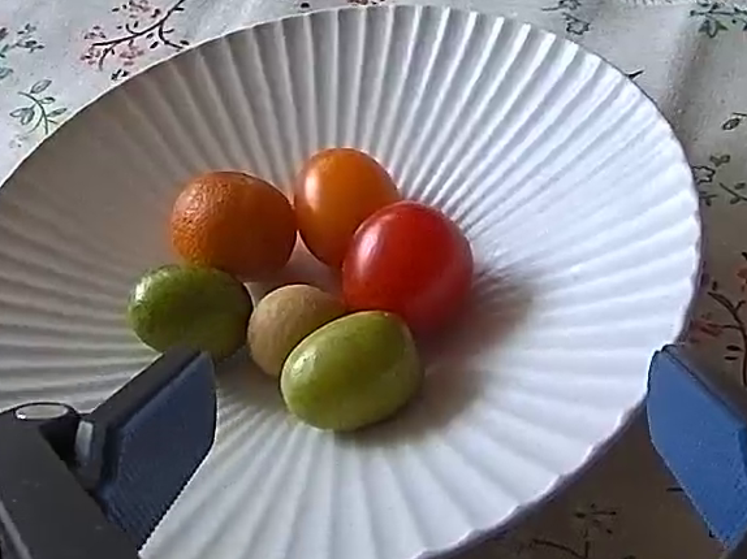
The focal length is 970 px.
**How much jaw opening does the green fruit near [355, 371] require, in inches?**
The green fruit near [355, 371]: about 1.4 inches.

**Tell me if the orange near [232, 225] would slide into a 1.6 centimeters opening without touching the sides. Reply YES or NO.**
NO

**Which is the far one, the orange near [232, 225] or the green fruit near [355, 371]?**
The more distant is the orange.

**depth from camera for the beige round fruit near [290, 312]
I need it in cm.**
Estimated at 24.6 centimeters.

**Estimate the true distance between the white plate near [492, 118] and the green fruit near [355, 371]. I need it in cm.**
It's about 10.3 centimeters.

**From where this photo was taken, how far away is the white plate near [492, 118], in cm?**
Around 29.9 centimeters.

